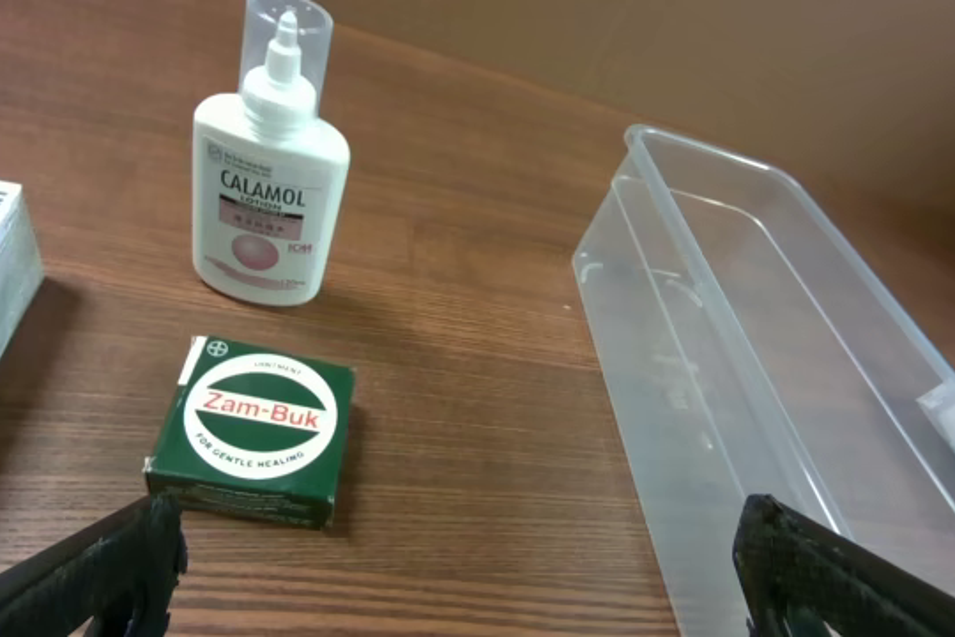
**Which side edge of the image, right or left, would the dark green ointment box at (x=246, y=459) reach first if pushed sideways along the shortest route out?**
left

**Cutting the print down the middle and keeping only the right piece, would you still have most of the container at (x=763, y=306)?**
yes

